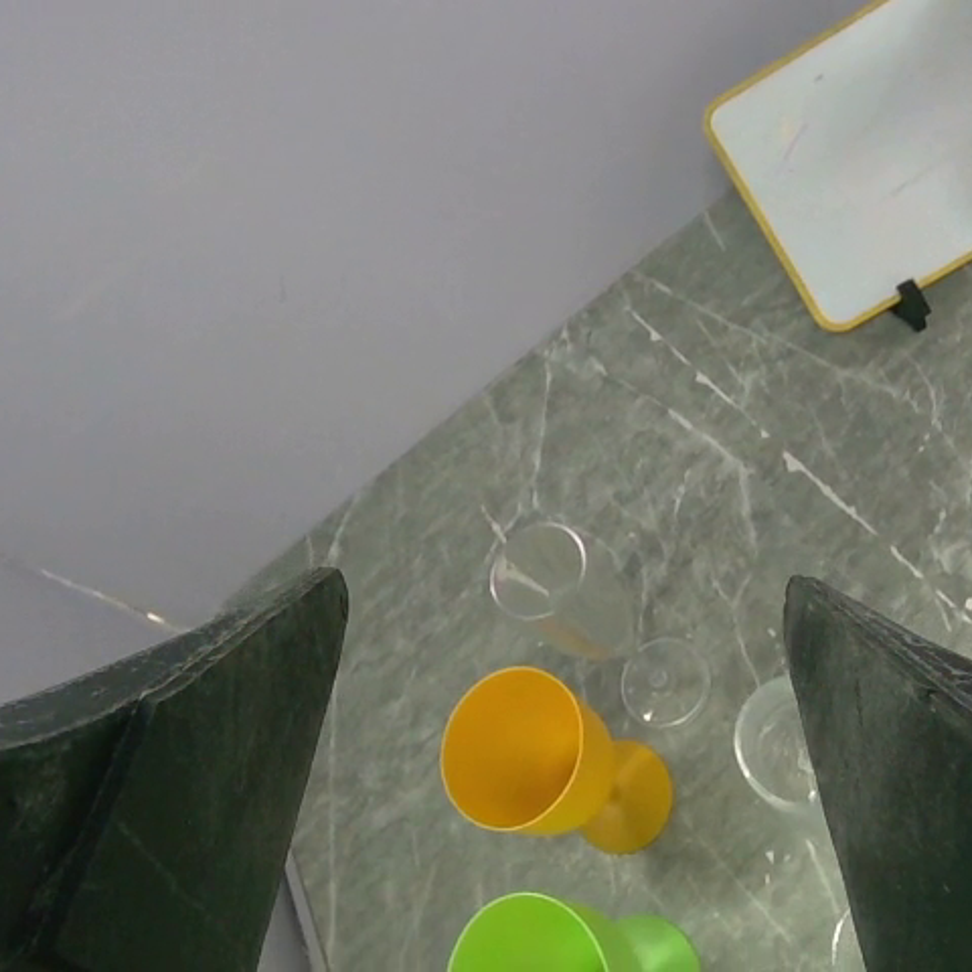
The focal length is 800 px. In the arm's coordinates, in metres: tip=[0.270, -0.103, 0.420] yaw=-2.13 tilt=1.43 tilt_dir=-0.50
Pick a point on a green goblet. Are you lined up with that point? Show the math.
Green goblet: at (553, 936)
Spot straight below the gripper: (847, 852)
Offset right in the picture ≈ -0.143 m
Offset up in the picture ≈ -0.047 m
Picture right, in the arm's axes = (cos(yaw), sin(yaw)) = (cos(-2.13), sin(-2.13)) = (-0.531, -0.848)
Picture up, in the arm's axes = (-sin(yaw), cos(yaw)) = (0.848, -0.531)
Move = offset right · picture right + offset up · picture up = -0.143 · (-0.531, -0.848) + (-0.047) · (0.848, -0.531) = (0.036, 0.146) m
Target = tip + move = (0.270, -0.103) + (0.036, 0.146) = (0.306, 0.043) m
Length of the move = √(0.036² + 0.146²) = 0.150 m
Lined up (within 0.02 m)? 0.150 ≥ 0.02, so no
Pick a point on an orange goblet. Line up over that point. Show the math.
Orange goblet: at (521, 754)
Spot straight below the gripper: (847, 852)
Offset right in the picture ≈ -0.167 m
Offset up in the picture ≈ 0.049 m
Picture right, in the arm's axes = (cos(yaw), sin(yaw)) = (cos(-2.13), sin(-2.13)) = (-0.531, -0.848)
Picture up, in the arm's axes = (-sin(yaw), cos(yaw)) = (0.848, -0.531)
Move = offset right · picture right + offset up · picture up = -0.167 · (-0.531, -0.848) + 0.049 · (0.848, -0.531) = (0.130, 0.116) m
Target = tip + move = (0.270, -0.103) + (0.130, 0.116) = (0.400, 0.013) m
Length of the move = √(0.130² + 0.116²) = 0.174 m
Lined up before the move (within 0.02 m)? 0.174 ≥ 0.02, so no
